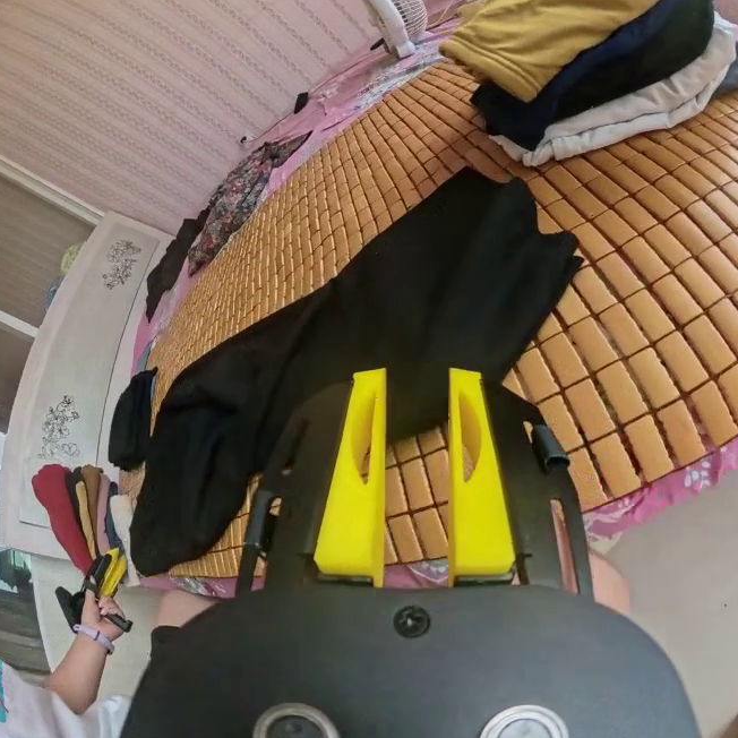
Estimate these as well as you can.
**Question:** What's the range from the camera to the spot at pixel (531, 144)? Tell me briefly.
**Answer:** Roughly 21.4 centimeters.

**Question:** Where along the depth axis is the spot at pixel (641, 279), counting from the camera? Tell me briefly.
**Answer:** Estimated at 16.6 centimeters.

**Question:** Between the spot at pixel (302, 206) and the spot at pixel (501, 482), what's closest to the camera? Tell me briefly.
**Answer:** The spot at pixel (501, 482) is nearer the lens.

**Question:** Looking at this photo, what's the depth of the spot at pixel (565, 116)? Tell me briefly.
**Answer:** The camera is 20.1 centimeters from the spot at pixel (565, 116).

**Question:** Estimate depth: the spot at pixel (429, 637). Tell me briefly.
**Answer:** About 4.0 centimeters.

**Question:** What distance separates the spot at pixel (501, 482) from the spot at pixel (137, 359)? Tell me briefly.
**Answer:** 168.6 centimeters

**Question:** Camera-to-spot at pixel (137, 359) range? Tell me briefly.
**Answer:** It's roughly 131.3 centimeters from the lens.

